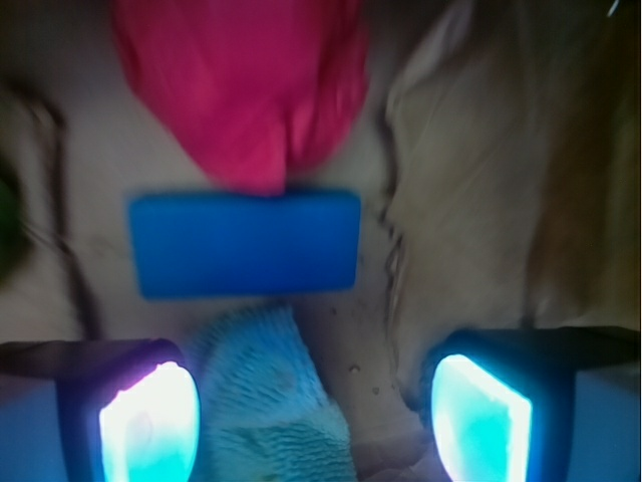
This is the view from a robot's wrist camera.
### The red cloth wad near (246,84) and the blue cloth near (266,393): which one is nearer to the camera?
the red cloth wad

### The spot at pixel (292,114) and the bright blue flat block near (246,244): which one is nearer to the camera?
the spot at pixel (292,114)

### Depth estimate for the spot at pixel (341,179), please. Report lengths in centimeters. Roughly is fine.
approx. 10 centimeters

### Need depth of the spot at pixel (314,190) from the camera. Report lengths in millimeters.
approx. 102 millimeters

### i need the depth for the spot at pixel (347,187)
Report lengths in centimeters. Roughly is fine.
approx. 11 centimeters

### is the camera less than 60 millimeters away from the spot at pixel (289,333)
no

